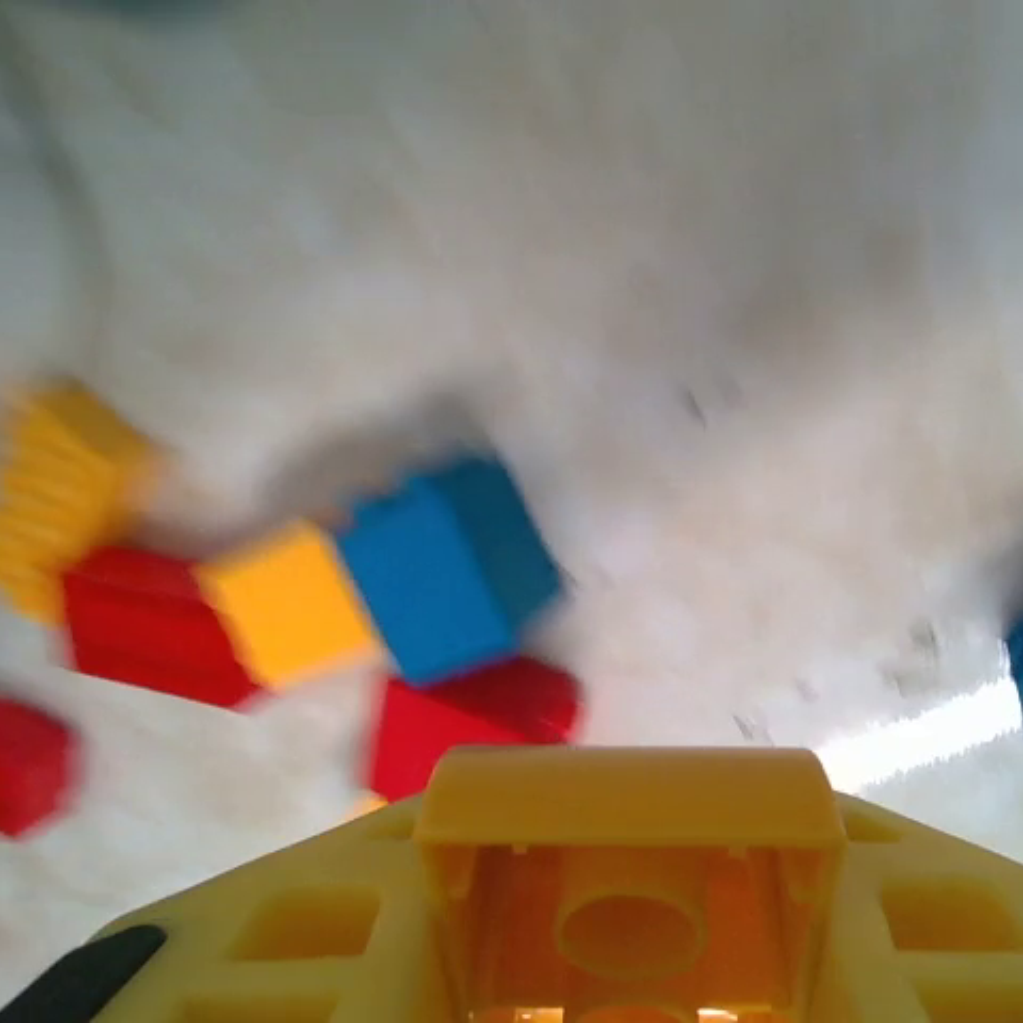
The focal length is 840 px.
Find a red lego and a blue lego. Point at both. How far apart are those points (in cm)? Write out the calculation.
Red lego: at (9, 755), depth ≈ 26.2 cm
Blue lego: at (448, 563), depth ≈ 17.7 cm
Difference in the image plane ≈ 17.0 cm
Depth difference = 26.2 − 17.7 = 8.5 cm
Distance = √(difference in the image plane² + depth difference²) = √(17.0² + 8.5²) = 19.0 cm
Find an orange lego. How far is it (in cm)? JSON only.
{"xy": [75, 463], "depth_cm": 22.2}
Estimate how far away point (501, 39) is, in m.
0.176
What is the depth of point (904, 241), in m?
0.162
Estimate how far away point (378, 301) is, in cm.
20.2
